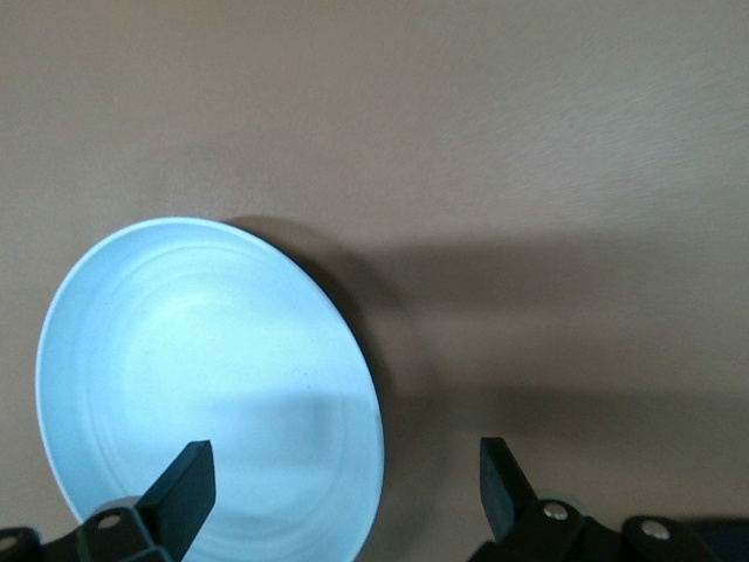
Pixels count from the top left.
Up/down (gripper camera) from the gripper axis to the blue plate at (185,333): up
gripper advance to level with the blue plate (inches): 3.1
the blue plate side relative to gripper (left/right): left
